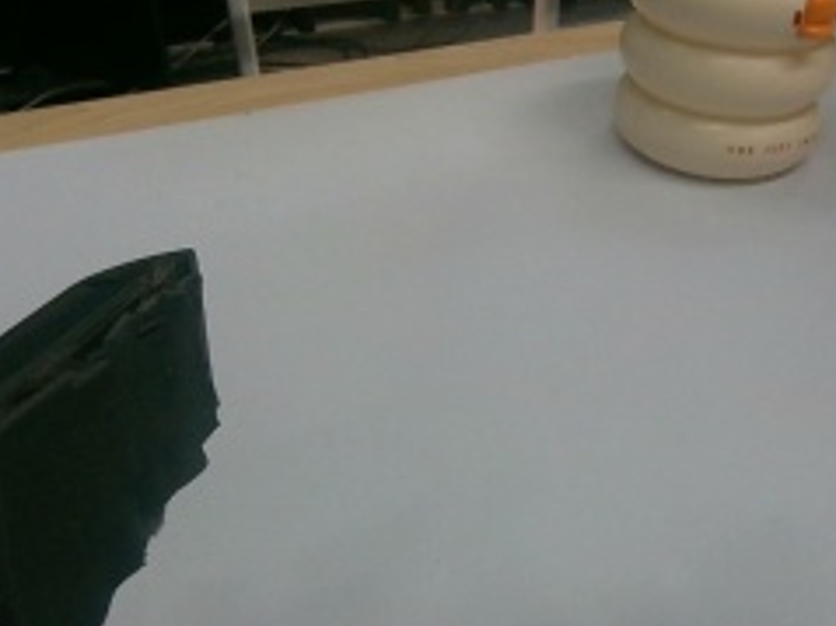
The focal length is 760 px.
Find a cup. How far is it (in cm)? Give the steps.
Position in the image: (729, 54)
Opposite edges: (625, 24), (831, 78)
Size in pixels = sqrt((831 - 625)**2 + (78 - 24)**2) = 213 px
Actual size ~ 9.6 cm
Distance from the camera = focal length * actual size / size in pixels = 760 * 9.6 / 213 = 34.3 cm
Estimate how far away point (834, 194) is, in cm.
35.8
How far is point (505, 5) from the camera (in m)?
2.284
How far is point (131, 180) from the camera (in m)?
0.350
